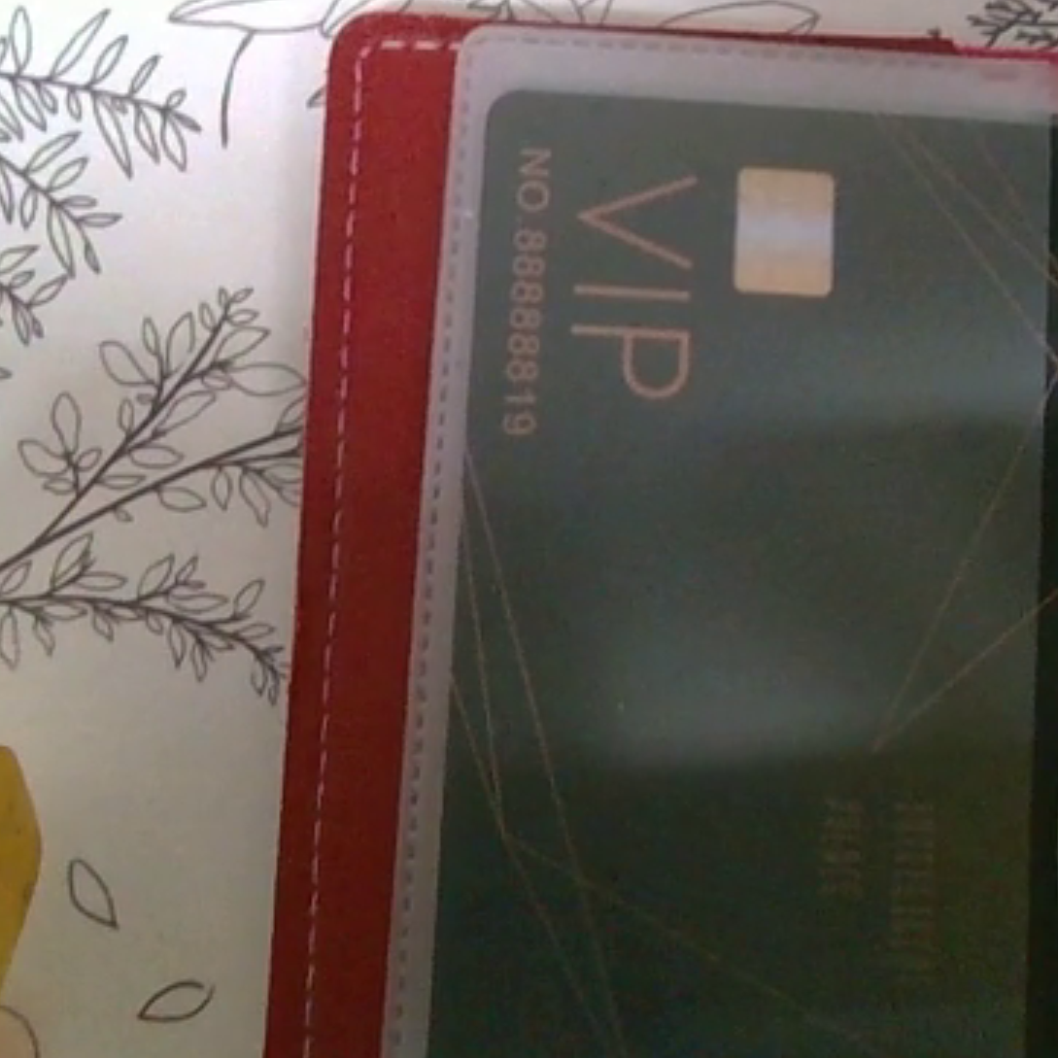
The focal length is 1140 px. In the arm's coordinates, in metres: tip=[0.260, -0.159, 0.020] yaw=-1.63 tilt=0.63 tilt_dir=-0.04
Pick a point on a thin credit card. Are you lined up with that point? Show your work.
Thin credit card: pixel (776, 415)
Going straight down, the gripper lands at: (591, 784)
Offset right in the image ≈ 0.016 m
Offset up in the image ≈ 0.031 m
Image right, in the arm's axes = (cos(yaw), sin(yaw)) = (cos(-1.63), sin(-1.63)) = (-0.059, -0.998)
Image up, in the arm's axes = (-sin(yaw), cos(yaw)) = (0.998, -0.059)
Move = offset right × image right + offset up × image up = 0.016 × (-0.059, -0.998) + 0.031 × (0.998, -0.059) = (0.030, -0.018) m
Target = tip + move = (0.260, -0.159) + (0.030, -0.018) = (0.290, -0.177) m
Length of the move = √(0.030² + (-0.018)²) = 0.035 m
Lined up (within 0.02 m)? 0.035 ≥ 0.02, so no
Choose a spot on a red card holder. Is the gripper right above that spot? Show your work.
Red card holder: pixel (394, 59)
Going straight down, the gripper lands at: (591, 784)
Offset right in the image ≈ -0.017 m
Offset up in the image ≈ 0.064 m
Image right, in the arm's axes = (cos(yaw), sin(yaw)) = (cos(-1.63), sin(-1.63)) = (-0.059, -0.998)
Image up, in the arm's axes = (-sin(yaw), cos(yaw)) = (0.998, -0.059)
Move = offset right × image right + offset up × image up = -0.017 × (-0.059, -0.998) + 0.064 × (0.998, -0.059) = (0.065, 0.013) m
Target = tip + move = (0.260, -0.159) + (0.065, 0.013) = (0.325, -0.146) m
Length of the move = √(0.065² + 0.013²) = 0.066 m
Lined up (within 0.02 m)? 0.066 ≥ 0.02, so no
